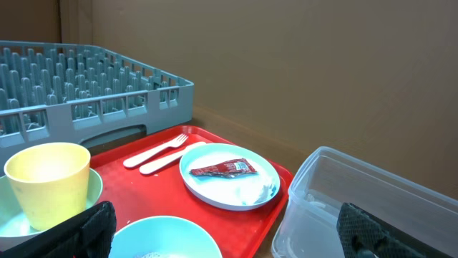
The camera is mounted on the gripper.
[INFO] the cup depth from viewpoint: 10.7 inches
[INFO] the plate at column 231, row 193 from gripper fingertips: 11.9 inches
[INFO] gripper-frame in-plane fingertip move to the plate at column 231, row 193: 0.2 inches right; 7.4 inches down
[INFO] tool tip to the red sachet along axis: 11.7 inches
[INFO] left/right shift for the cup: 8.4 inches left
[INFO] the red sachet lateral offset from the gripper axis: 0.5 inches right
